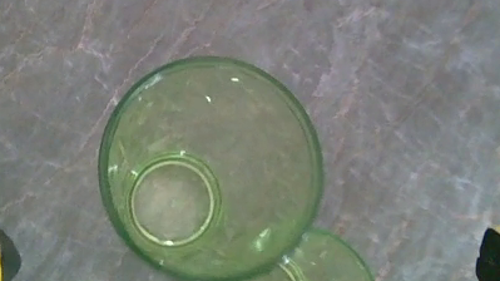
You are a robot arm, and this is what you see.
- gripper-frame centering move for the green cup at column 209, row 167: Left by 1.6 centimeters / down by 12.2 centimeters.
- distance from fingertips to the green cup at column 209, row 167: 22.5 centimeters.
